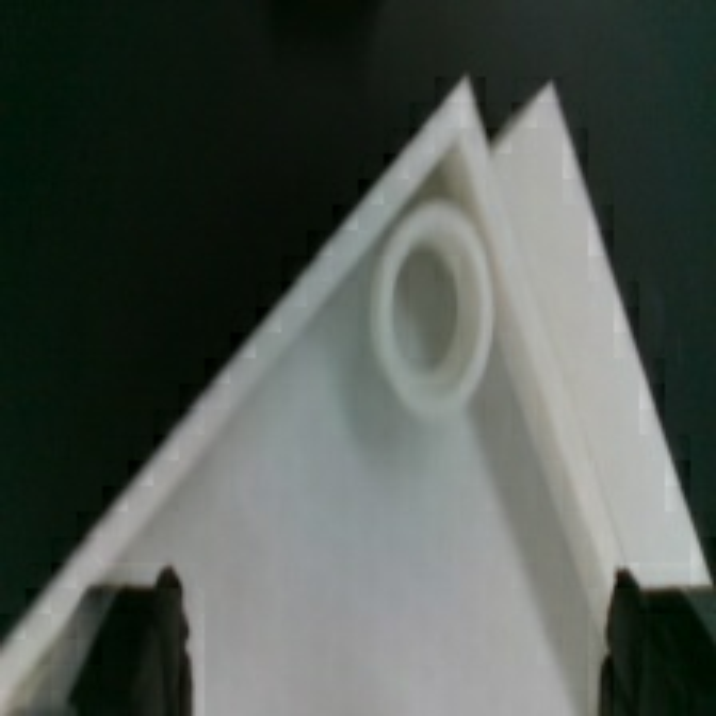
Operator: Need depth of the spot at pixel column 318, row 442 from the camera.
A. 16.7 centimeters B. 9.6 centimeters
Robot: A
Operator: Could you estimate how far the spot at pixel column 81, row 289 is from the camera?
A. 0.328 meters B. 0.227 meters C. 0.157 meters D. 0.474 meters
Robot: C
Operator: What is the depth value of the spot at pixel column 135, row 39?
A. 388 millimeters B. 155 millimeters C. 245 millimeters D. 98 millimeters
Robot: B
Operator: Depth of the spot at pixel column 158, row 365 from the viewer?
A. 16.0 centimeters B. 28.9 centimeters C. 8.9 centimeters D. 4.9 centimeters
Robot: A
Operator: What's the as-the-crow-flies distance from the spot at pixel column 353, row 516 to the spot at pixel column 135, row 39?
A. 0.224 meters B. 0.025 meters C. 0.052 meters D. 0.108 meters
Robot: D
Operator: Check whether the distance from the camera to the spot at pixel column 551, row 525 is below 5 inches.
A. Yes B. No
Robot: B
